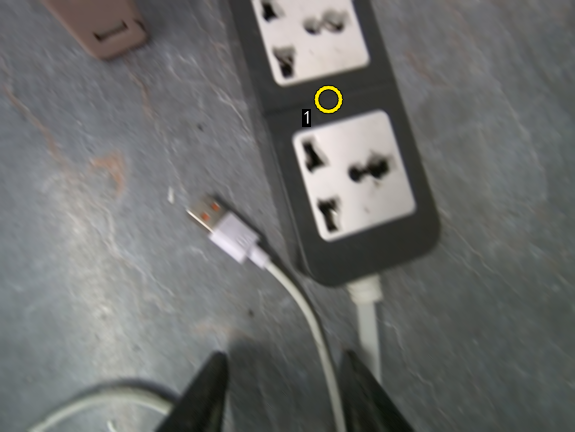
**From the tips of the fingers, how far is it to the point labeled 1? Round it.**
9 centimetres

